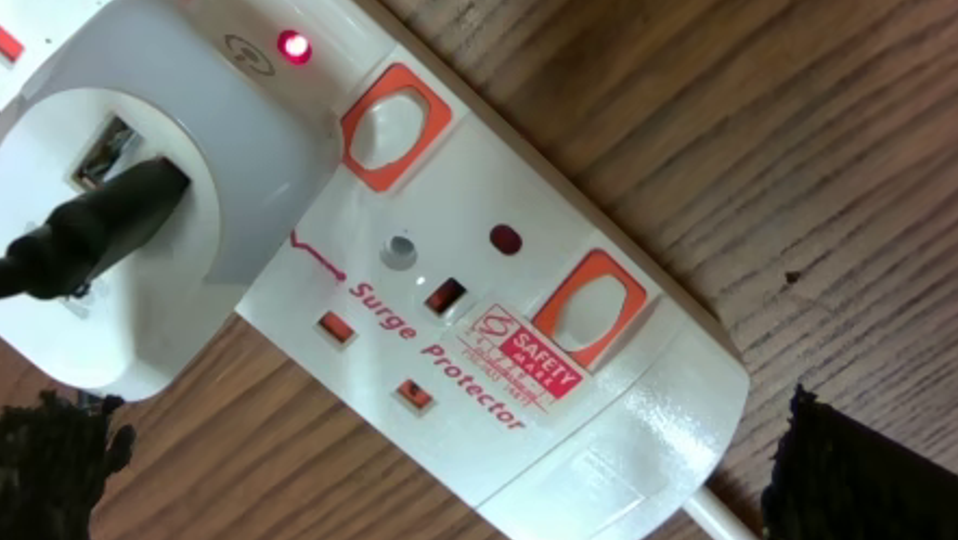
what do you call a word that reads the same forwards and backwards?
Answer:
it's called a palindrome.
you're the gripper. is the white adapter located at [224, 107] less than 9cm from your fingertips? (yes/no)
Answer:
Yes
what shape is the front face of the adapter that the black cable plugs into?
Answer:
it's round, like a disc.
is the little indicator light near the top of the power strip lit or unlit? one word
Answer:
lit
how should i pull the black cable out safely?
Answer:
grip the plug, not the cord
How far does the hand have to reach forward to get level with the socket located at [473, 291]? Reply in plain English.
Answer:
Ignoring sideways offset, the socket located at [473, 291] is ahead of the fingertips along the approach axis by 4.6cm.
